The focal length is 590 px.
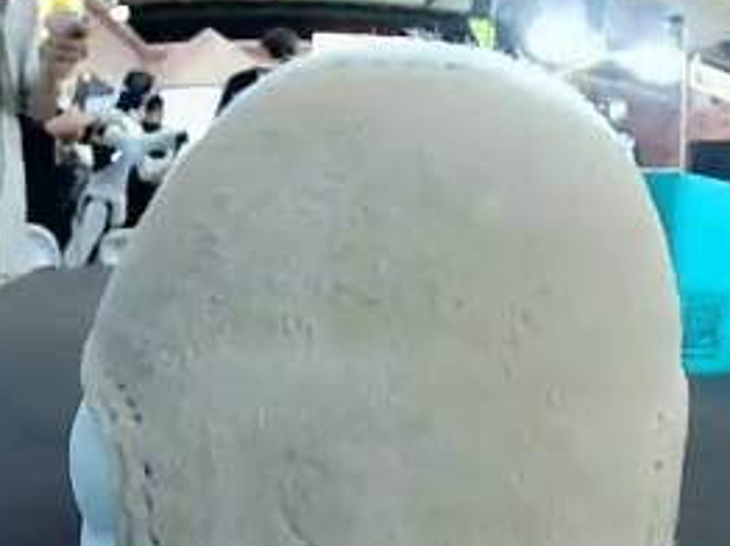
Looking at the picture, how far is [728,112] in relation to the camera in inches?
208.27

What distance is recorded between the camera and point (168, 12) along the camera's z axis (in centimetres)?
631.3

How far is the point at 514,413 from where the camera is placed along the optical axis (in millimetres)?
50

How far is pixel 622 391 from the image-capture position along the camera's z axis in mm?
52

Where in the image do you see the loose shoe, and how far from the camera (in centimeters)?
(380,338), 5.0 centimeters

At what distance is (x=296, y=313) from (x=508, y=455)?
0.023m

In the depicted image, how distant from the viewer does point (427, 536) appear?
4.7 centimetres

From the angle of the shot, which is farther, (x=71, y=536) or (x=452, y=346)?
(x=71, y=536)

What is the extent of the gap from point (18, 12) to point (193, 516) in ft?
4.141

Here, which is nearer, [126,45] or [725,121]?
[725,121]

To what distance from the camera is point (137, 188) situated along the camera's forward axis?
3218mm

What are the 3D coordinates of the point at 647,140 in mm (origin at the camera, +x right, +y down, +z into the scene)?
(2878, -1467, 5479)

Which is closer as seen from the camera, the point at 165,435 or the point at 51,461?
the point at 165,435

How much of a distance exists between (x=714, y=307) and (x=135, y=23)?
24.111 feet

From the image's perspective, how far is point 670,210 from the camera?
1.167 ft

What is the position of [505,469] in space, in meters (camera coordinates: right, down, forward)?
(0.013, 0.017, 0.049)

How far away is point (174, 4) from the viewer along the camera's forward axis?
6298mm

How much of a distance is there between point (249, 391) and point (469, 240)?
23mm
